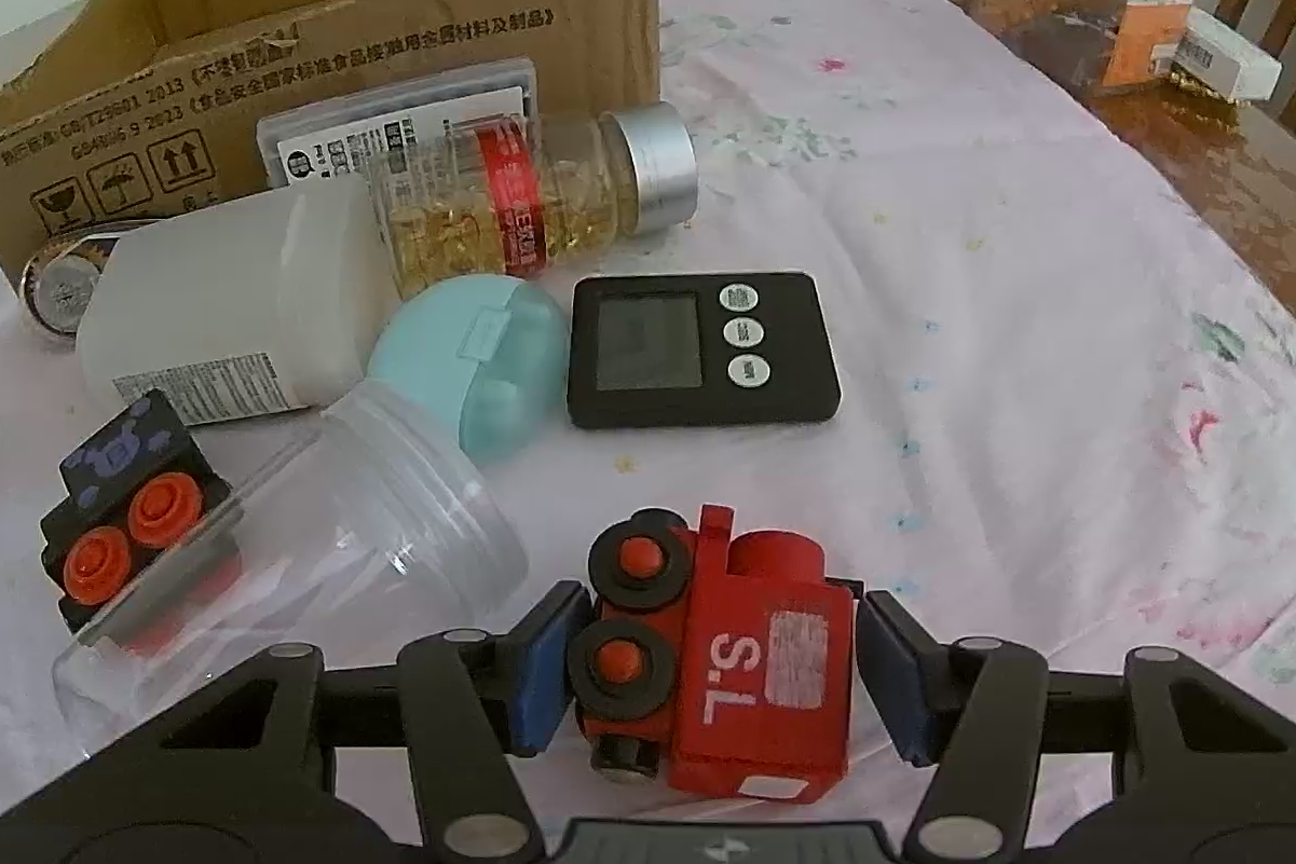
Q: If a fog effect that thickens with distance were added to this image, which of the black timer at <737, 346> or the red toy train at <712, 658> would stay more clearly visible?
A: the red toy train
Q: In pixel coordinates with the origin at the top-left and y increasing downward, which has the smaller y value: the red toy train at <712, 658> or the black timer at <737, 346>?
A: the black timer
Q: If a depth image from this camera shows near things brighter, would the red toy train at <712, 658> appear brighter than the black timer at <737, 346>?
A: yes
